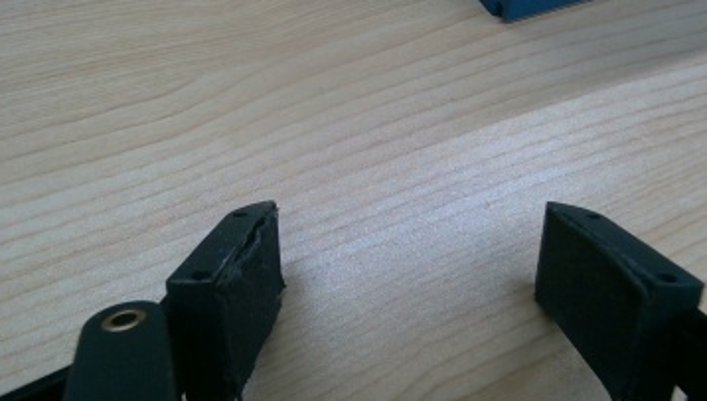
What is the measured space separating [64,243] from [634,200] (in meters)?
0.15

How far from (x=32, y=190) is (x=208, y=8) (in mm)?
88

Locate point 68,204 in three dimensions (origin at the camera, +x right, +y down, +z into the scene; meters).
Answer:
(-0.079, 0.001, 0.121)

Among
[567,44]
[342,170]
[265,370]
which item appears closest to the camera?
[265,370]

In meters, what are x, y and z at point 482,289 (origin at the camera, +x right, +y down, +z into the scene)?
(0.032, 0.022, 0.105)

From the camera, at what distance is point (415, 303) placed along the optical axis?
0.10m

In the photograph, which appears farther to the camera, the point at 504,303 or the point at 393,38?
the point at 393,38

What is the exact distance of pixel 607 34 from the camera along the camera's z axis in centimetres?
15.1

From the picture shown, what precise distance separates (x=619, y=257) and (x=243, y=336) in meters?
0.06

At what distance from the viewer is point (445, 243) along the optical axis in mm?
111

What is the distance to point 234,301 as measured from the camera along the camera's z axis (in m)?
0.07

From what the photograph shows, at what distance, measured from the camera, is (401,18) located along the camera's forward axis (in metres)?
0.16

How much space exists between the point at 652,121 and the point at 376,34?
0.10 m

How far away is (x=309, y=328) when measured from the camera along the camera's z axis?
10.1cm

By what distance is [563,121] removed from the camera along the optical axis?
13.1 cm

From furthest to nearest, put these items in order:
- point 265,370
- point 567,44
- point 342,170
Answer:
1. point 567,44
2. point 342,170
3. point 265,370

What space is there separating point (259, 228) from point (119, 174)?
0.07 meters

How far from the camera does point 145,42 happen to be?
0.15 meters

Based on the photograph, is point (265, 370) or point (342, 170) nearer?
point (265, 370)

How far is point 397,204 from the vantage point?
11.8cm

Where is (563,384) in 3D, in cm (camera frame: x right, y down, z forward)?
(4.7, 4.1, 9.3)

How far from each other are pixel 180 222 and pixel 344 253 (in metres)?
0.04

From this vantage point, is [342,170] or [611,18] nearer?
[342,170]
